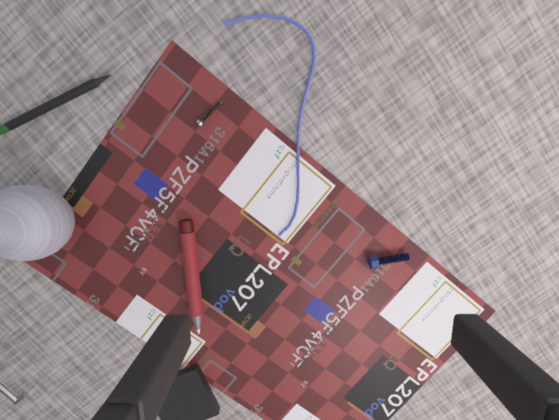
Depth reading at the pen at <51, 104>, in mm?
Its depth is about 268 mm.
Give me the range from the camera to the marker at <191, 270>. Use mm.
Roughly 293 mm.
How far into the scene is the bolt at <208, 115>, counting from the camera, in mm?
275 mm from the camera.
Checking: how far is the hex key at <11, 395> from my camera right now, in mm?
324 mm from the camera.
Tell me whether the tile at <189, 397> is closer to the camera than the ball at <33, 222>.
no
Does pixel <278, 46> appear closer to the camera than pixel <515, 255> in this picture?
yes
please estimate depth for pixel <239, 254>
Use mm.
It's 305 mm away.
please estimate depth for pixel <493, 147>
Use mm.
The depth is 294 mm.
